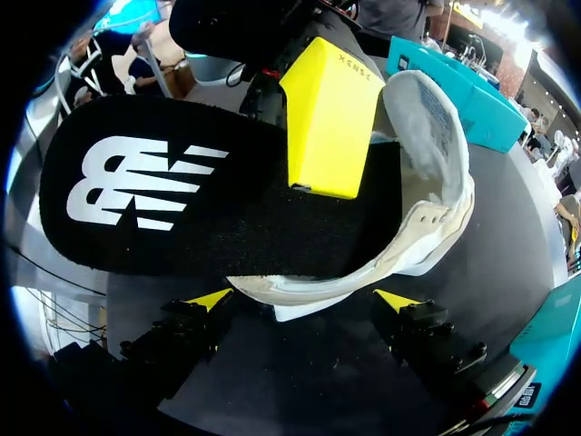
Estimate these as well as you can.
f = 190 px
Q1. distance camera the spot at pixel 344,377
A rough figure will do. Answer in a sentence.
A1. It's roughly 0.14 m from the lens.

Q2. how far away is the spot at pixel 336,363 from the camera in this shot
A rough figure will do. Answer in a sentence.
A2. The depth is 0.15 m.

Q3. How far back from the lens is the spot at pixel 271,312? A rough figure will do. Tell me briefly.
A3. Somewhere near 0.17 m.

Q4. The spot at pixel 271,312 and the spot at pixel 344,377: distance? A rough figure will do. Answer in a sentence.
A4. I get 0.10 m.

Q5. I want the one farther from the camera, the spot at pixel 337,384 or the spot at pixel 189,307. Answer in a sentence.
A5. The spot at pixel 337,384 is further away.

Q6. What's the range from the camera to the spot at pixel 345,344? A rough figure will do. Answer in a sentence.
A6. That's 0.16 m.

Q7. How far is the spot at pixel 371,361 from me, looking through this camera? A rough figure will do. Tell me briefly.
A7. Looks like 0.15 m.

